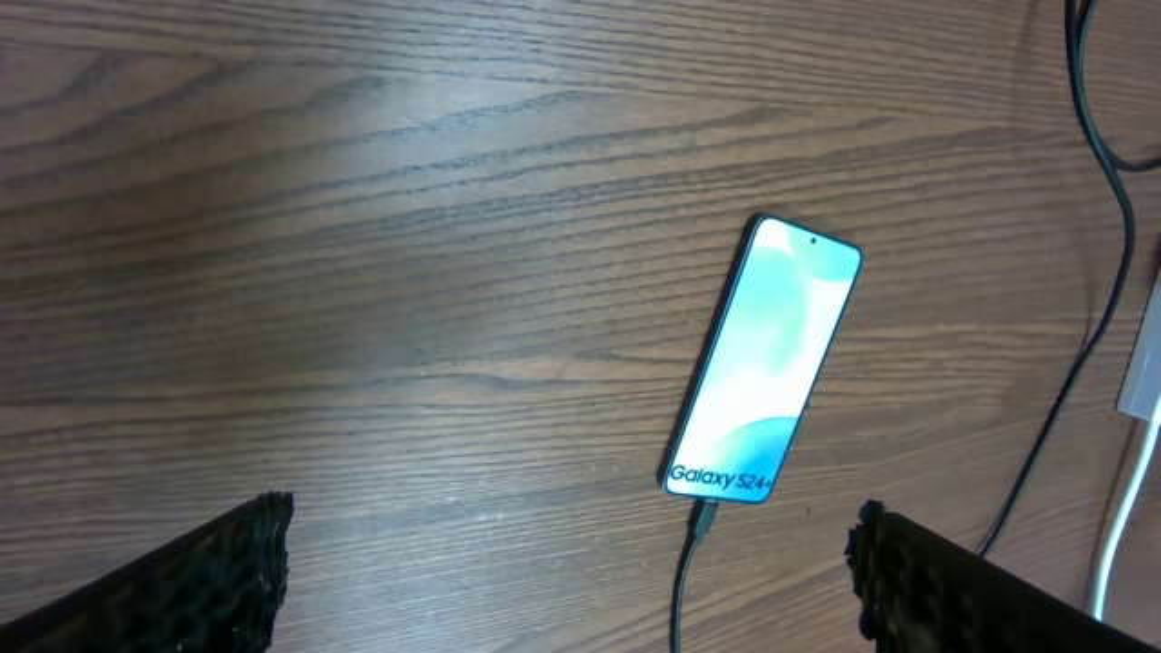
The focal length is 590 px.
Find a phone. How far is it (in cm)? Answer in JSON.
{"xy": [795, 265], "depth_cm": 30.8}
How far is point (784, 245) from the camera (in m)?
0.302
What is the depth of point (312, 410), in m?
0.252
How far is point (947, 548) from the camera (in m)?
0.079
